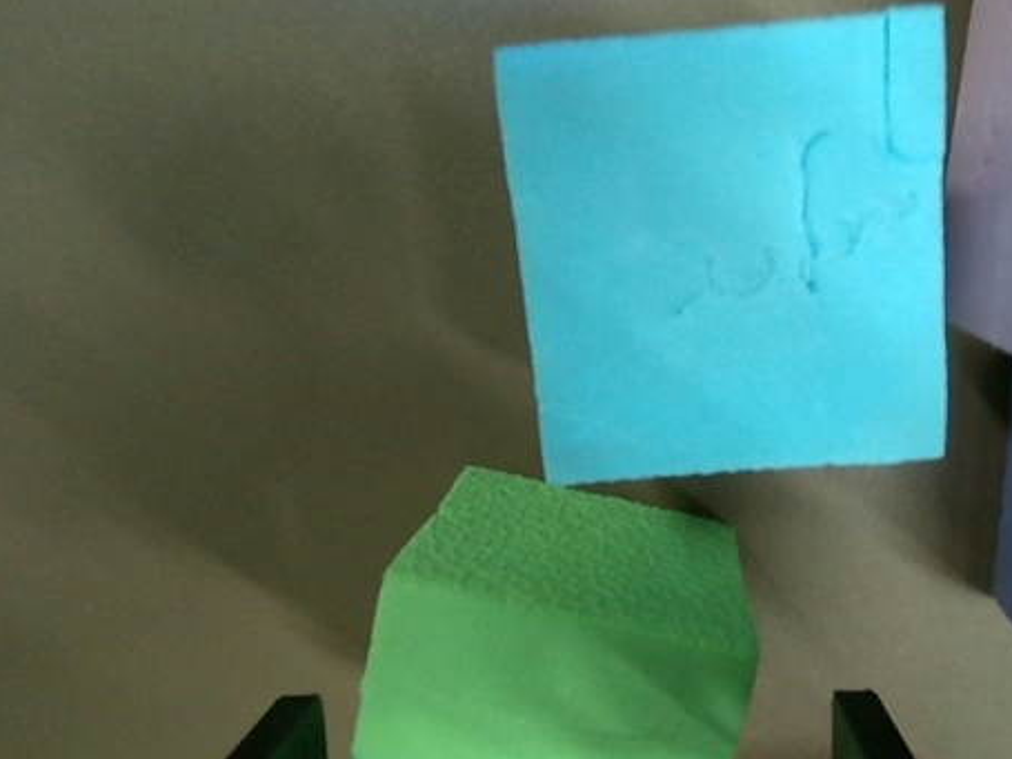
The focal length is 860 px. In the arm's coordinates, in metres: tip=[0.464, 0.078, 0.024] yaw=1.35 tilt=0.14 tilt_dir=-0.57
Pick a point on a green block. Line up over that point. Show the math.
Green block: at (559, 673)
Spot straight below the gripper: (579, 702)
Gap right in the image: about 0.001 m
Gap up in the image: about 0.026 m
Image right, in the arm's axes = (cos(yaw), sin(yaw)) = (cos(1.35), sin(1.35)) = (0.219, 0.976)
Image up, in the arm's axes = (-sin(yaw), cos(yaw)) = (-0.976, 0.219)
Move = gap right * image right + gap up * image up = 0.001 * (0.219, 0.976) + 0.026 * (-0.976, 0.219) = (-0.025, 0.007) m
Target = tip + move = (0.464, 0.078) + (-0.025, 0.007) = (0.439, 0.085) m
Distance to move = sqrt((-0.025)^2 + 0.007^2) = 0.026 m
Already lined up (within 0.02 m)? 0.026 >= 0.02, so no
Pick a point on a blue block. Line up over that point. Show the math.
Blue block: at (728, 190)
Spot straight below the gripper: (579, 702)
Gap right in the image: about 0.026 m
Gap up in the image: about 0.095 m
Image right, in the arm's axes = (cos(yaw), sin(yaw)) = (cos(1.35), sin(1.35)) = (0.219, 0.976)
Image up, in the arm's axes = (-sin(yaw), cos(yaw)) = (-0.976, 0.219)
Move = gap right * image right + gap up * image up = 0.026 * (0.219, 0.976) + 0.095 * (-0.976, 0.219) = (-0.087, 0.046) m
Target = tip + move = (0.464, 0.078) + (-0.087, 0.046) = (0.377, 0.124) m
Distance to move = sqrt((-0.087)^2 + 0.046^2) = 0.098 m
Already lined up (within 0.02 m)? 0.098 >= 0.02, so no
